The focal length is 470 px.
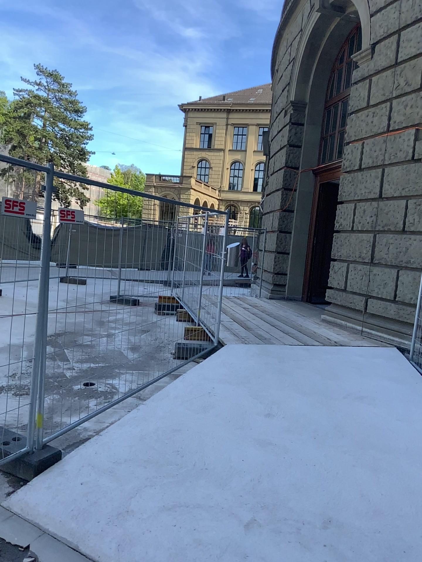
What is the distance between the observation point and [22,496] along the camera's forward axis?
8.65 feet

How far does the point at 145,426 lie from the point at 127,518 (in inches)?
41.5

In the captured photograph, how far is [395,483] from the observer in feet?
9.92

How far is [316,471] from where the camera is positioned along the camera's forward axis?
309cm

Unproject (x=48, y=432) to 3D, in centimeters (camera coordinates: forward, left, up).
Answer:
(350, 121, -118)

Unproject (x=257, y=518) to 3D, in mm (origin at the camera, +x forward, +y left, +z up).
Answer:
(2602, -262, -1356)

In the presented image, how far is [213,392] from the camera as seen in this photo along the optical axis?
4.34 metres

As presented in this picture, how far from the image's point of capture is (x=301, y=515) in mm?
2641

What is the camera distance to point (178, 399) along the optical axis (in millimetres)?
4137

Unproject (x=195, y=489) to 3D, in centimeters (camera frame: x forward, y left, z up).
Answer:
(282, 9, -130)

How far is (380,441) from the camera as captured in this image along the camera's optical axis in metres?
3.58

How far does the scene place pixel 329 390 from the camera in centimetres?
456

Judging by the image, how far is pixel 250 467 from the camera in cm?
310

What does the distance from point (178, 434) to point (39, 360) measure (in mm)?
1168
